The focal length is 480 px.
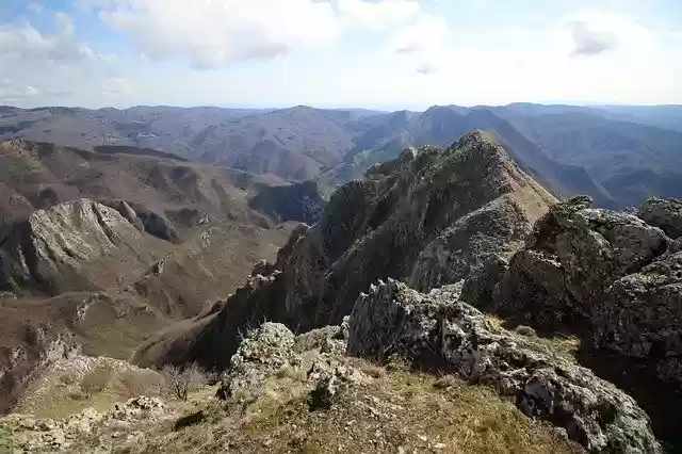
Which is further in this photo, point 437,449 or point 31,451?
point 31,451

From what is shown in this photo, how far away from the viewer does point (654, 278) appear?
2106 cm

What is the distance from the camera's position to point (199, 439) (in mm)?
16812

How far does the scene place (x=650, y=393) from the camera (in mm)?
18484

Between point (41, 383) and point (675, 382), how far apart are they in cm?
8546

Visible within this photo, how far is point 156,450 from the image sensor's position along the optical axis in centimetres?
1703

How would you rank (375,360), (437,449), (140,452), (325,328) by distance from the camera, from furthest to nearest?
(325,328) → (375,360) → (140,452) → (437,449)

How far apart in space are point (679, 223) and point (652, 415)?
13.3 meters

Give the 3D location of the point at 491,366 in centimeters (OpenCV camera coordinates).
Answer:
(583, 537, 1848)

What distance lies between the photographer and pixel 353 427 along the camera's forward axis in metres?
15.2

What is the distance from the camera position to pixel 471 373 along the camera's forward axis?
18.7 meters

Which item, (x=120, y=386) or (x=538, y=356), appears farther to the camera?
(x=120, y=386)

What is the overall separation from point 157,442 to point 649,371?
19.5m

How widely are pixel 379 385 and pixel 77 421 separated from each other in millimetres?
15309

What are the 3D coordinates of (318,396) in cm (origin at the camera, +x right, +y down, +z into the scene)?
(-81, 597, 1681)

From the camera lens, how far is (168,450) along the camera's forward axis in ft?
55.2

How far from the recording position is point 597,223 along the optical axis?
2736 centimetres

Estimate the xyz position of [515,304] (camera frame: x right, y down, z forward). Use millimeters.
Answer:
(10382, 4603, 28500)

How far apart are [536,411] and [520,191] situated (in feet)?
161

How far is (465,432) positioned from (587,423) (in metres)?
4.34

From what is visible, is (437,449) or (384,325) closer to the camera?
(437,449)

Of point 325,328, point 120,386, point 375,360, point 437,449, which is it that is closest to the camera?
point 437,449

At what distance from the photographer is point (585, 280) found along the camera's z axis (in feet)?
85.4
